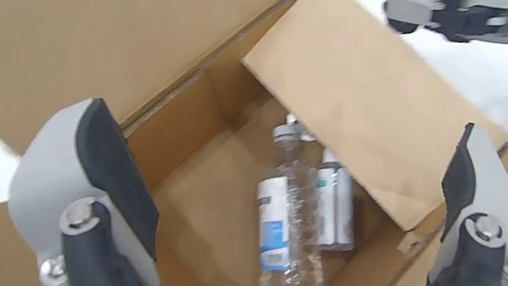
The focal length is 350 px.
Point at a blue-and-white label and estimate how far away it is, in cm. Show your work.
Location: (271, 190)
Edges: (272, 178), (275, 270)
Size in pixels = √((275 − 272)² + (270 − 178)²) = 92 px
True size ≈ 9.4 cm
Distance = focal length × true size / size in pixels = 350 × 9.4 / 92 = 35.8 cm
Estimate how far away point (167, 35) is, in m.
0.29
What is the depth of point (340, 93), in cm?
33.5
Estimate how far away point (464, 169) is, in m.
0.10
